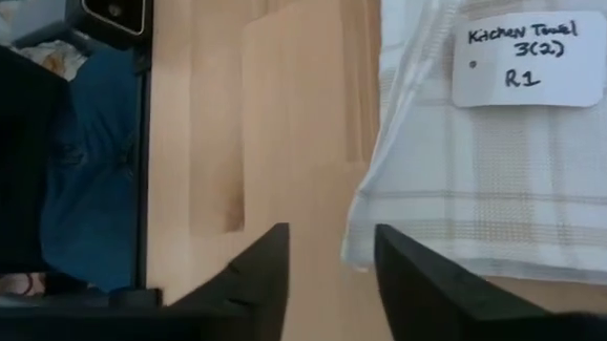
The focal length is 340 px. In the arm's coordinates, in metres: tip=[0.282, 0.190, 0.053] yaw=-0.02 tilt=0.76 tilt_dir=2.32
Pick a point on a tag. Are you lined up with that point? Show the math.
Tag: pixel (529, 59)
Spot straight below the gripper: (394, 236)
Gap right in the picture ≈ 0.058 m
Gap up in the picture ≈ 0.068 m
Picture right, in the arm's axes = (cos(yaw), sin(yaw)) = (cos(-0.02), sin(-0.02)) = (1.000, -0.020)
Picture up, in the arm's axes = (-sin(yaw), cos(yaw)) = (0.020, 1.000)
Move = gap right × picture right + gap up × picture up = 0.058 × (1.000, -0.020) + 0.068 × (0.020, 1.000) = (0.059, 0.067) m
Goal = tip + move = (0.282, 0.190) + (0.059, 0.067) = (0.341, 0.257) m
Length of the move = √(0.059² + 0.067²) = 0.089 m
Lined up (within 0.02 m)? 0.089 ≥ 0.02, so no
